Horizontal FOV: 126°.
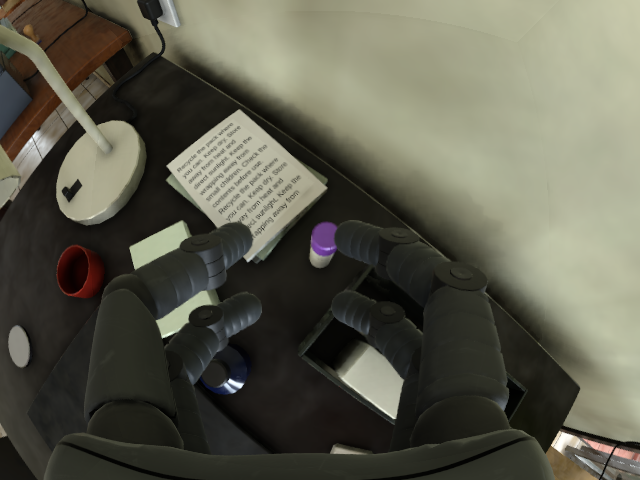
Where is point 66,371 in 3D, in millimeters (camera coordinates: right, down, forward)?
(-304, 158, 231)

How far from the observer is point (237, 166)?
11.79 inches

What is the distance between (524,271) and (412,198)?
6.24 inches

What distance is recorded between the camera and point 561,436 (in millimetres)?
906

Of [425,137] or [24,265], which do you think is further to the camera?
[24,265]

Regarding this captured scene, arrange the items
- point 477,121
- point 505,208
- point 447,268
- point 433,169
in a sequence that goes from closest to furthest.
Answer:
point 447,268 < point 477,121 < point 505,208 < point 433,169

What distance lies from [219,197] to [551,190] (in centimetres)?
30.6

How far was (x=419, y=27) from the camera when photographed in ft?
0.500

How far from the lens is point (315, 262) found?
28.0 cm

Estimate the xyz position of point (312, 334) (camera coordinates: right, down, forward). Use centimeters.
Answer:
(-0.6, 7.9, 23.5)

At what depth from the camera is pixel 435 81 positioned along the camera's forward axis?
7.19 inches

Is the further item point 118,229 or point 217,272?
point 118,229

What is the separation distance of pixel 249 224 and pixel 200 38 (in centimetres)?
29.8

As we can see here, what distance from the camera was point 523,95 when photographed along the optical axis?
0.139 metres

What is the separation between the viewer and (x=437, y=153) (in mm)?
244

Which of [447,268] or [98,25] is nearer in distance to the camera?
[447,268]

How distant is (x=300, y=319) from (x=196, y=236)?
0.657ft

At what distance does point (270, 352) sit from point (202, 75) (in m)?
0.456

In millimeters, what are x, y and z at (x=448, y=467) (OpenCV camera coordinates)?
(16, 29, 27)

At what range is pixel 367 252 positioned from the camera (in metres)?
0.113

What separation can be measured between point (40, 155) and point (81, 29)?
1.303 meters

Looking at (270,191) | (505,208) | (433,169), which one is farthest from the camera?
(270,191)

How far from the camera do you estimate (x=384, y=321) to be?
0.118m
